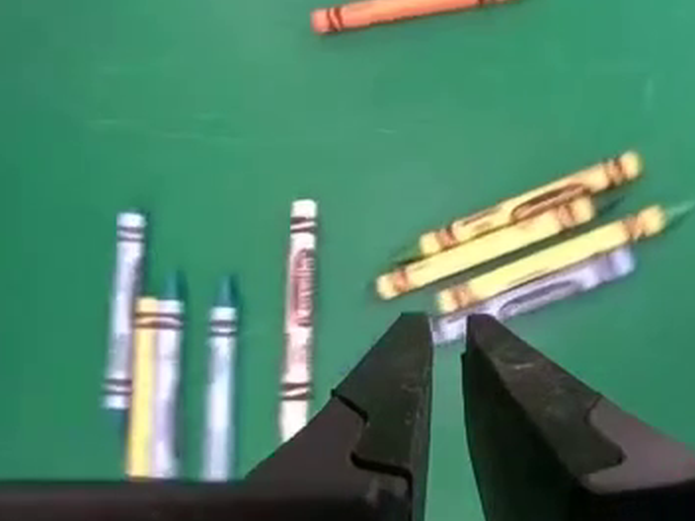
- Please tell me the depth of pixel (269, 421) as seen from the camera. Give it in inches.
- roughly 9.3in
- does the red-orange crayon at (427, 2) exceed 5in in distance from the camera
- yes
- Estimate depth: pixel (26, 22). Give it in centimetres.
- roughly 31.8cm
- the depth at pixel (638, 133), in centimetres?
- roughly 21.2cm
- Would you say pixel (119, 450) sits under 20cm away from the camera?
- no
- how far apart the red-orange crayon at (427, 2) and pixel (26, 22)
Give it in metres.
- roughly 0.202m
